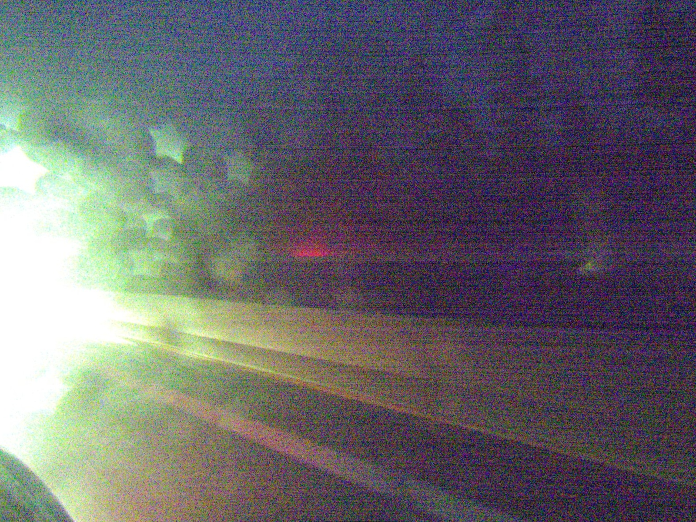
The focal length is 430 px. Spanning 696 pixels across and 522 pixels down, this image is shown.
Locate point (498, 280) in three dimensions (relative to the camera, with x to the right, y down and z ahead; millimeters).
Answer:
(1807, 228, 5119)

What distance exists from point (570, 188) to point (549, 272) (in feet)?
108

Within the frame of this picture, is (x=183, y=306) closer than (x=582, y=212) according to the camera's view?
Yes

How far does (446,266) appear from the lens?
6048 millimetres

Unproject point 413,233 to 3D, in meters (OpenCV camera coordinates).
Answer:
(5.84, -2.36, 38.13)

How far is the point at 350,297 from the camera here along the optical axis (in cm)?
575

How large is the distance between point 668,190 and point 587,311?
30.3 meters

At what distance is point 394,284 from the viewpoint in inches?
240

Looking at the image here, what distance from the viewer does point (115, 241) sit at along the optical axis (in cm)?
7644

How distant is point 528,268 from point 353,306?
7.18 ft

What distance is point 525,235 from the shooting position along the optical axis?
32.3 metres

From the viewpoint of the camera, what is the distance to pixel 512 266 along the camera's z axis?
5421 mm

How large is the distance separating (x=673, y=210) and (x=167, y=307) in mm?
31259

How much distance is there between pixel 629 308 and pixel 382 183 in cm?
3857

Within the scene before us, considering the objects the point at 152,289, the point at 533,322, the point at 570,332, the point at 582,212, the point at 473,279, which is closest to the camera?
the point at 570,332

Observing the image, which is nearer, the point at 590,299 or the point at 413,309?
the point at 590,299

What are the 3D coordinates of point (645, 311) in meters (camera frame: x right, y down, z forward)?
(2.60, 0.43, 3.67)

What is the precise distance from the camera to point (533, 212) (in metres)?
33.3

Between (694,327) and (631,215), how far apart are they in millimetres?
30596

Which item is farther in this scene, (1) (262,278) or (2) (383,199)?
(2) (383,199)

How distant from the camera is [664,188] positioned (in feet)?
109

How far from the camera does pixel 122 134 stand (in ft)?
5.33

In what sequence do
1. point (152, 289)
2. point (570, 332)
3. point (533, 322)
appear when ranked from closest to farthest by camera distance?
point (570, 332) < point (533, 322) < point (152, 289)
